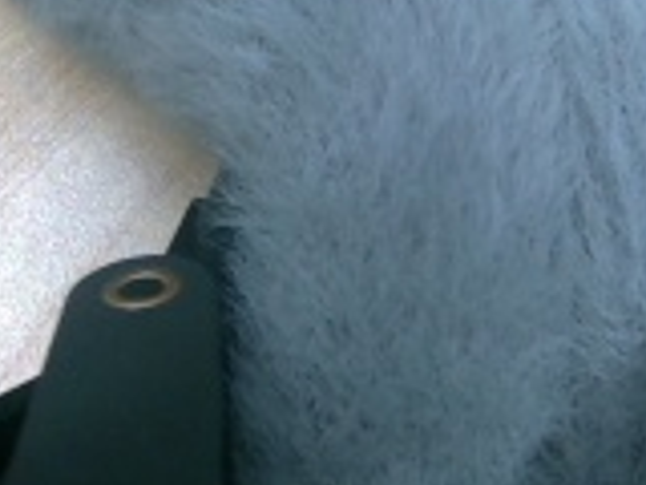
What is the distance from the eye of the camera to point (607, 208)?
8.7cm

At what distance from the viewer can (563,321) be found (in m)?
0.084

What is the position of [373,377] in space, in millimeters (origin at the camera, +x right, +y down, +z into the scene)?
(5, 13, 84)

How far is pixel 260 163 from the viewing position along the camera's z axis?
92 millimetres

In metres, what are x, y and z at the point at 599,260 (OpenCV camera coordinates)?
(0.028, 0.002, 0.085)

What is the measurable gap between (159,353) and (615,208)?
4.7cm

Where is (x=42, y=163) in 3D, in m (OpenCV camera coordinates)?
(-0.039, -0.011, 0.127)

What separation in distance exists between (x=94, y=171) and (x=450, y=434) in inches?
2.68

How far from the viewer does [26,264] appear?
0.124 m

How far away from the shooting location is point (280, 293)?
0.284ft

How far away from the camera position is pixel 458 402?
0.273 feet

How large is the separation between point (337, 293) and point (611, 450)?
0.099 feet

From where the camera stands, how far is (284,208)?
8.9 centimetres

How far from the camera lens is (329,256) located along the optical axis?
0.087 m

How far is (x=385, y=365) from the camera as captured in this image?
84mm
